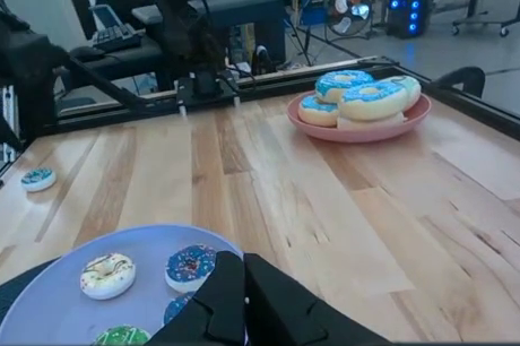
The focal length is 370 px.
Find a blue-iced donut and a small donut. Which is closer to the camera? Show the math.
Blue-iced donut: at (191, 264), depth ≈ 30.6 cm
Small donut: at (372, 101), depth ≈ 44.4 cm
Depths: 30.6 < 44.4
Closer: blue-iced donut
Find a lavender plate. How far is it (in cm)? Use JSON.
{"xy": [55, 318], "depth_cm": 29.4}
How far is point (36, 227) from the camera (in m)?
0.441
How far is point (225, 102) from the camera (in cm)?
71.0
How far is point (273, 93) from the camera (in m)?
0.723
